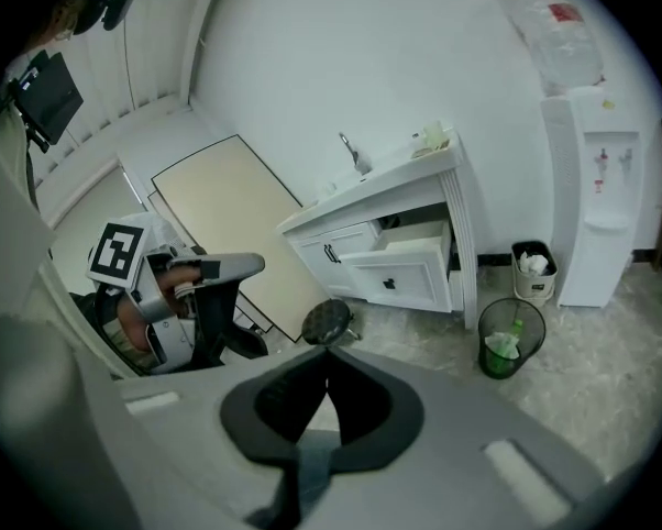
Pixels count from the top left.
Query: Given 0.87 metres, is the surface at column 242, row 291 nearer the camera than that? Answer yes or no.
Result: no
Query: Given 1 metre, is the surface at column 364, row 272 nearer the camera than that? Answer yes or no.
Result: yes
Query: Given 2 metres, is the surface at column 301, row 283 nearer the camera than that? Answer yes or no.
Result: yes
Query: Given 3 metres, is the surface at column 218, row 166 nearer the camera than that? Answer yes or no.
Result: yes
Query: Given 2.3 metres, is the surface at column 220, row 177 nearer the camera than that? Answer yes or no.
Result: yes
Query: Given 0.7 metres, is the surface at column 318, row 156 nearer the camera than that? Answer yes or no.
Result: no
